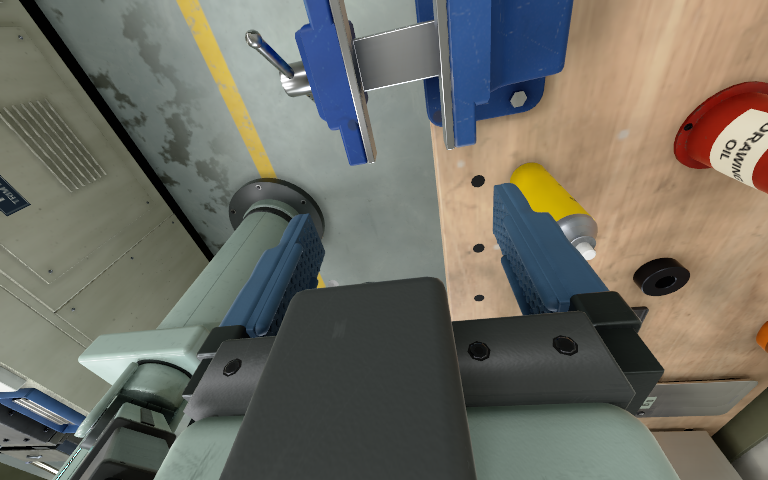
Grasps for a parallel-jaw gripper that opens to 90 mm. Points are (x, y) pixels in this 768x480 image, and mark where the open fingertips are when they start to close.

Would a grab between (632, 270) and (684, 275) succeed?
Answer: Yes

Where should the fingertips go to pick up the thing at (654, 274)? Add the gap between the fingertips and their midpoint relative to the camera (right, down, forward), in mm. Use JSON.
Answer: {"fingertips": [[629, 288], [686, 258]], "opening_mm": 87, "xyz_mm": [450, 56, 480]}

